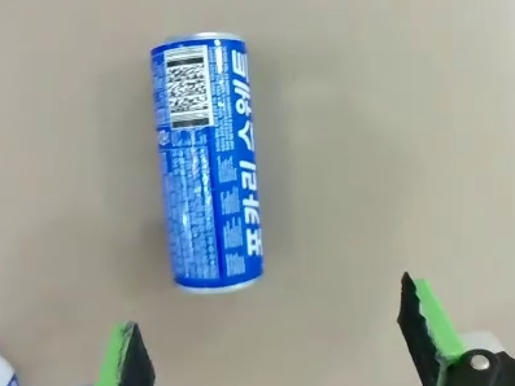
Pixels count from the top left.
Query: Teleop here, how wide is the blue can at (200, 70) so I can set the jaws? Roughly is fine. Reply in plain English.
Result: My estimate is 50 millimeters.
Query: Camera-to-blue can at (200, 70) range? Roughly is fine. Reply in plain English.
Result: The camera is 233 millimeters from the blue can at (200, 70).
Query: How much does the blue can at (200, 70) measure along its longest side? Roughly is fine. Reply in plain English.
Result: close to 135 millimeters
